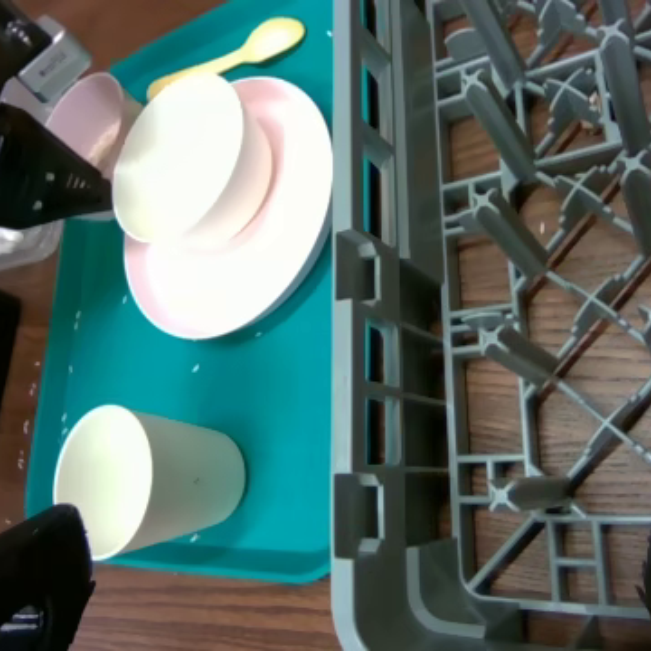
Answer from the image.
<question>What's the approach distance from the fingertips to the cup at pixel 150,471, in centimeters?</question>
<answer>15.9 centimeters more.</answer>
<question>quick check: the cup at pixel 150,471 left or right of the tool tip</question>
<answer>Should be left.</answer>
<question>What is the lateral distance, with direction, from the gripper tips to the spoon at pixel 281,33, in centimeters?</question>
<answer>6.4 centimeters left, roughly.</answer>
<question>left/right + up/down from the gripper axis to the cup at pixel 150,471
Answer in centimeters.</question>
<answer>It's 10.7 centimeters left and 11.5 centimeters down in the gripper's frame.</answer>
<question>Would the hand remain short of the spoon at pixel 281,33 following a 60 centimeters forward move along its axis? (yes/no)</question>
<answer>No.</answer>
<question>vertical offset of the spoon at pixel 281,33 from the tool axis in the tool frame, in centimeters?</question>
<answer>It's 8.6 centimeters up in the gripper's frame.</answer>
